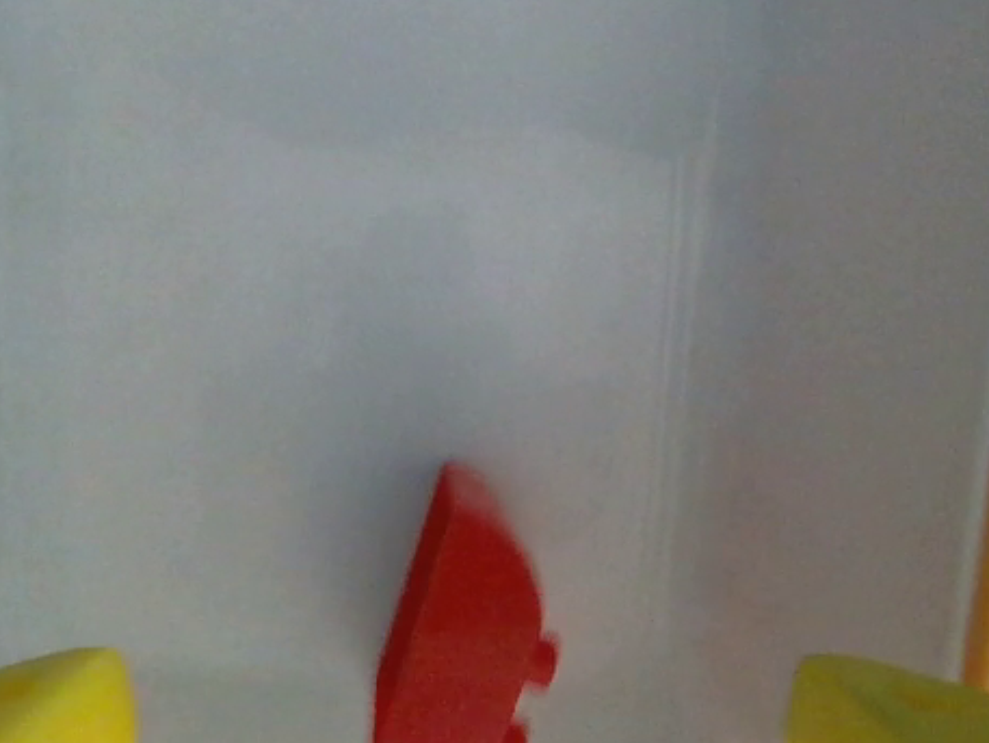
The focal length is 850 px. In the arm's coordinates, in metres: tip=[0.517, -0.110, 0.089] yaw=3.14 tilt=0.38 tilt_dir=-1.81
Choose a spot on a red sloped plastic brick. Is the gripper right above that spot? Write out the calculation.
Red sloped plastic brick: pixel (464, 642)
Spot straight below the gripper: (435, 575)
Offset right in the image ≈ 0.005 m
Offset up in the image ≈ -0.010 m
Image right, in the arm's axes = (cos(yaw), sin(yaw)) = (cos(3.14), sin(3.14)) = (-1.000, 0.002)
Image up, in the arm's axes = (-sin(yaw), cos(yaw)) = (-0.002, -1.000)
Move = offset right · image right + offset up · image up = 0.005 · (-1.000, 0.002) + (-0.010) · (-0.002, -1.000) = (-0.005, 0.010) m
Goal = tip + move = (0.517, -0.110) + (-0.005, 0.010) = (0.512, -0.100) m
Length of the move = √((-0.005)² + 0.010²) = 0.011 m
Lined up (within 0.02 m)? 0.011 < 0.02, so yes
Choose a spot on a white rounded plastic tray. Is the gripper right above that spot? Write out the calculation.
White rounded plastic tray: pixel (295, 191)
Spot straight below the gripper: (435, 575)
Offset right in the image ≈ -0.023 m
Offset up in the image ≈ 0.062 m
Image right, in the arm's axes = (cos(yaw), sin(yaw)) = (cos(3.14), sin(3.14)) = (-1.000, 0.002)
Image up, in the arm's axes = (-sin(yaw), cos(yaw)) = (-0.002, -1.000)
Move = offset right · image right + offset up · image up = -0.023 · (-1.000, 0.002) + 0.062 · (-0.002, -1.000) = (0.023, -0.062) m
Goal = tip + move = (0.517, -0.110) + (0.023, -0.062) = (0.540, -0.172) m
Length of the move = √(0.023² + (-0.062)²) = 0.066 m
Lined up (within 0.02 m)? 0.066 ≥ 0.02, so no
